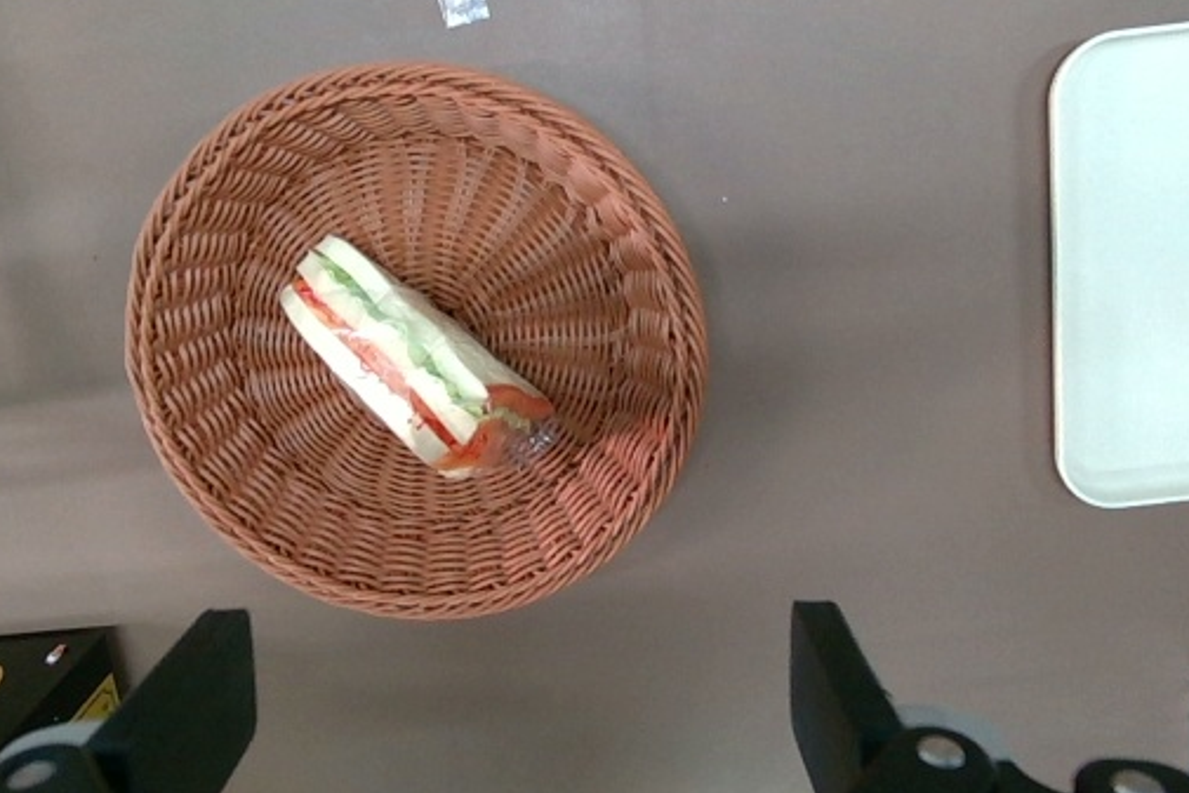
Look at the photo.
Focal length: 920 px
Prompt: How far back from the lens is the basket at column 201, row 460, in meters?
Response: 0.490 m.

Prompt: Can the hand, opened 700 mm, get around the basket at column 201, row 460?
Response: Yes.

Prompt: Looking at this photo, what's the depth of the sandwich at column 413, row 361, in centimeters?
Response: 41.5 cm.

